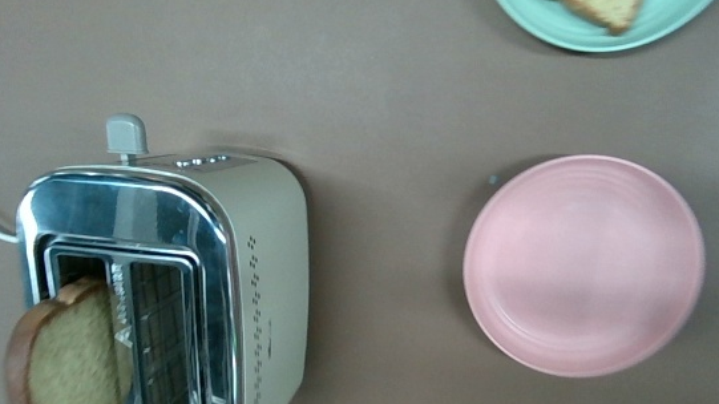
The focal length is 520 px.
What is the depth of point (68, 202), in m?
0.322
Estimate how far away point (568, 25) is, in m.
0.405
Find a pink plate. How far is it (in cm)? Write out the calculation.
Position in the image: (584, 253)
Edge pixels: (464, 266), (703, 266)
Apparent span = 703 - 464 = 239 px
True span ≈ 20.2 cm
Depth = focal length · true span / apparent span = 520 · 20.2 / 239 = 43.9 cm
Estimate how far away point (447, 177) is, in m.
0.459
